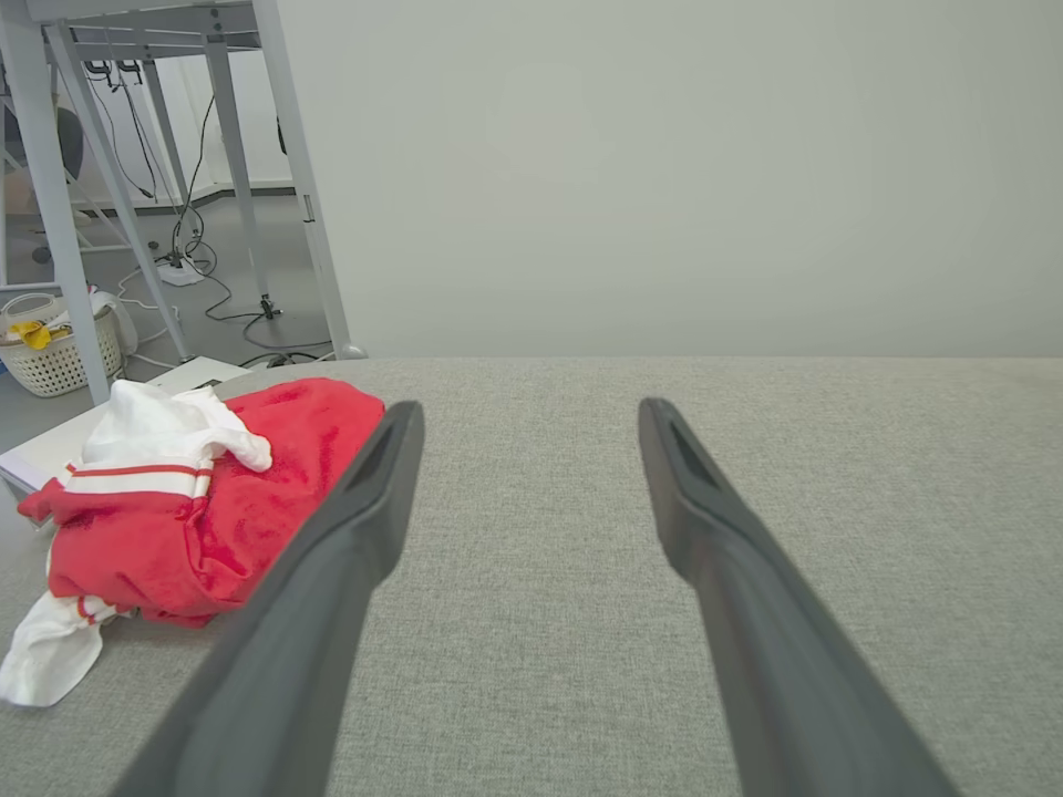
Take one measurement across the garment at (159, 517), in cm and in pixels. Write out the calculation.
Physical size ≈ 19.7 cm
Edge pixels: (16, 702), (258, 391)
Size in the image = sqrt((258 - 16)^2 + (702 - 391)^2) = 394 px
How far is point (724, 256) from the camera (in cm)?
58.1
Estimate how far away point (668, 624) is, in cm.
22.4
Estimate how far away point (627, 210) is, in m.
0.574
